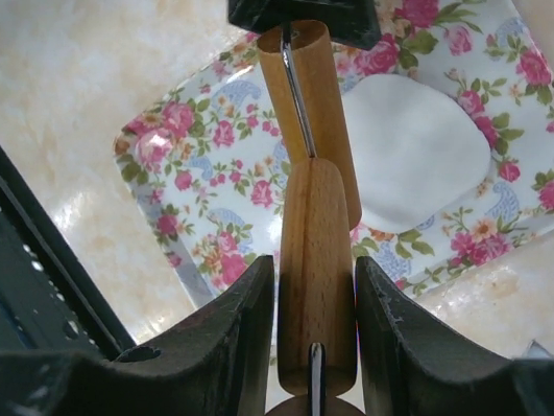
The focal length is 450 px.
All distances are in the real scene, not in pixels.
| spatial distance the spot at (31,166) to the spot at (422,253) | 34.0 centimeters |
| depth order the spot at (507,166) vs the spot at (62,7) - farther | the spot at (62,7) |
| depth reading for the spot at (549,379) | 3.1 centimeters |
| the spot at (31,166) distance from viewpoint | 41.8 centimeters |
